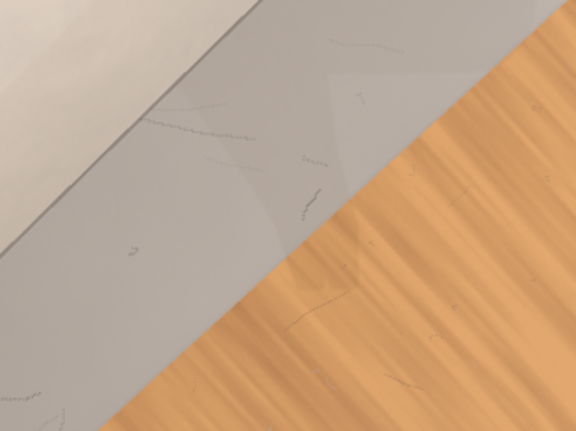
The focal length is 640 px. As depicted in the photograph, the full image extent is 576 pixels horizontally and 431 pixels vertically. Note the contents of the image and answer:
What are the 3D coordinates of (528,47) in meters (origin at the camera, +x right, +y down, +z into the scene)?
(0.077, -0.054, 0.203)

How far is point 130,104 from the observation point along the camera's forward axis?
2.883ft

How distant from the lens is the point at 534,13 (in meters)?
0.205

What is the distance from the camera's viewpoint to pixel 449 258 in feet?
0.656

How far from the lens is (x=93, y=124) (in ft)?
2.789

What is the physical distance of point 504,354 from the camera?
19.4 cm

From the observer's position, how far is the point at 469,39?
207 millimetres

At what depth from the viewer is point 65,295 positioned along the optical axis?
21.6cm

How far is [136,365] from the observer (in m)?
0.211

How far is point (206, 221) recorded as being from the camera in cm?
21.2
